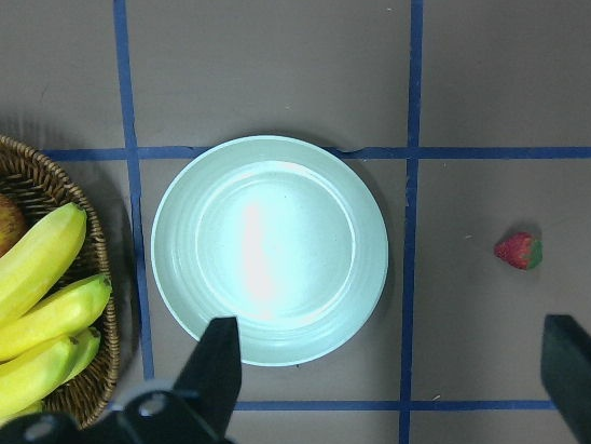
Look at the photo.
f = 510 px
Operator: For the strawberry at (x=521, y=250) to be deleted by the crop, which half of the frame should be trimmed off, right or left?
Robot: right
Operator: Going by the picture, should the basket at (x=32, y=179) be shifted right or left to make it more off-centre?
Robot: left
Operator: Does the strawberry at (x=521, y=250) appear somewhere other than right of the photo's centre?
Robot: no
